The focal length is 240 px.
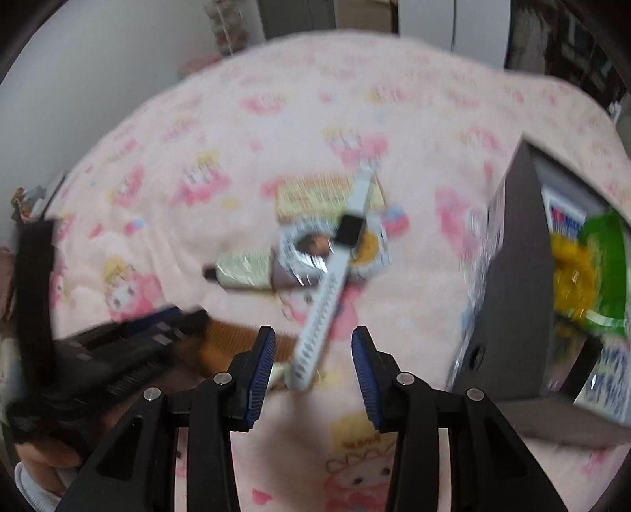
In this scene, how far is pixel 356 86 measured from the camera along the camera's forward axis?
0.381 m

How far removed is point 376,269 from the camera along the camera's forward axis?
0.195 meters

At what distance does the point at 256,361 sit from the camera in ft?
0.287

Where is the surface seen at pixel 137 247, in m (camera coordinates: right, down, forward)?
(-0.203, -0.026, 0.229)

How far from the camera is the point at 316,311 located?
0.174 m

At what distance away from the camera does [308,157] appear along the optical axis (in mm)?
269

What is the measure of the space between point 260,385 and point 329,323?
95mm

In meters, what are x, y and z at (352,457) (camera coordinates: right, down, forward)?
(0.028, 0.129, 0.129)

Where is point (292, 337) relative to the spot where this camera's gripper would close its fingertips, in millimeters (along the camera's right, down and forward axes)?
(-16, 14, 46)

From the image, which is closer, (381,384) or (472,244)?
(381,384)

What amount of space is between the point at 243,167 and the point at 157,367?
0.808 feet

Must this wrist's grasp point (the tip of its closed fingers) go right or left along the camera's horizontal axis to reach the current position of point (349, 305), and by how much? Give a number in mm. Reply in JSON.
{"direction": "right", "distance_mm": 28}

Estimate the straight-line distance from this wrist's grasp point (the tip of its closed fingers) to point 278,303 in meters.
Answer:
0.070

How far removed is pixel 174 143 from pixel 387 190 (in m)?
0.355

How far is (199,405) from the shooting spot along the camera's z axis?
6.1 centimetres

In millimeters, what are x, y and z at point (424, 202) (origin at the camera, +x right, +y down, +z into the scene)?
(114, -68, 220)

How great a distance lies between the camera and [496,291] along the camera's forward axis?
0.442 feet

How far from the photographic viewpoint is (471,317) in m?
0.163

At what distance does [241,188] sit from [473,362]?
27.1 centimetres

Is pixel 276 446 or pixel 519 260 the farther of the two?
pixel 276 446

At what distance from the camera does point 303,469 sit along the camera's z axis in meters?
0.128

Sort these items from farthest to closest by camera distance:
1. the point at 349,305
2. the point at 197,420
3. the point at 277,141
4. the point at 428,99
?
the point at 428,99 > the point at 277,141 > the point at 349,305 > the point at 197,420

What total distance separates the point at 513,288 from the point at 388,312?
0.095 meters

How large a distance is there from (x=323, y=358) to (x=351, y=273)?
0.071 meters

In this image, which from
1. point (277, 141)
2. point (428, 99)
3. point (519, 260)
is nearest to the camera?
point (519, 260)

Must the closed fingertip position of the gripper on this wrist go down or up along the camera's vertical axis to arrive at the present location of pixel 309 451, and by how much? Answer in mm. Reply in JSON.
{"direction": "down", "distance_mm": 90}

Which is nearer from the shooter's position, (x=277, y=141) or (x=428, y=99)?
(x=277, y=141)
